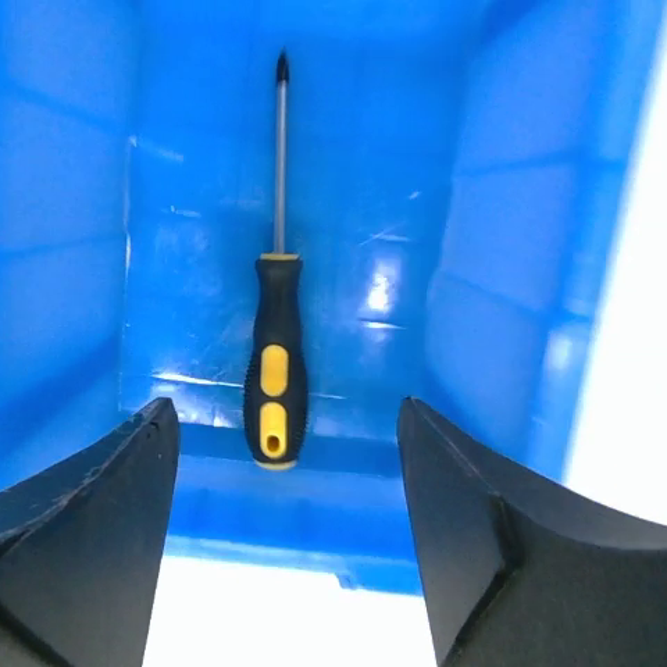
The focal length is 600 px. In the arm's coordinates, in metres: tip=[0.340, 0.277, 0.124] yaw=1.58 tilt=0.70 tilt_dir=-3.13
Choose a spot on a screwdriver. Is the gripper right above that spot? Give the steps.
Screwdriver: pixel (275, 375)
Spot straight below the gripper: (294, 346)
Offset right in the image ≈ -0.008 m
Offset up in the image ≈ -0.010 m
Image right, in the arm's axes = (cos(yaw), sin(yaw)) = (cos(1.58), sin(1.58)) = (-0.009, 1.000)
Image up, in the arm's axes = (-sin(yaw), cos(yaw)) = (-1.000, -0.009)
Move = offset right × image right + offset up × image up = -0.008 × (-0.009, 1.000) + (-0.010) × (-1.000, -0.009) = (0.010, -0.008) m
Target = tip + move = (0.340, 0.277) + (0.010, -0.008) = (0.350, 0.269) m
Length of the move = √(0.010² + (-0.008)²) = 0.013 m
Lined up (within 0.02 m)? 0.013 < 0.02, so yes
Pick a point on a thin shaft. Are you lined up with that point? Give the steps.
Thin shaft: pixel (284, 77)
Spot straight below the gripper: (294, 346)
Offset right in the image ≈ -0.004 m
Offset up in the image ≈ 0.102 m
Image right, in the arm's axes = (cos(yaw), sin(yaw)) = (cos(1.58), sin(1.58)) = (-0.009, 1.000)
Image up, in the arm's axes = (-sin(yaw), cos(yaw)) = (-1.000, -0.009)
Move = offset right × image right + offset up × image up = -0.004 × (-0.009, 1.000) + 0.102 × (-1.000, -0.009) = (-0.102, -0.005) m
Target = tip + move = (0.340, 0.277) + (-0.102, -0.005) = (0.238, 0.272) m
Length of the move = √((-0.102)² + (-0.005)²) = 0.102 m
Lined up (within 0.02 m)? 0.102 ≥ 0.02, so no
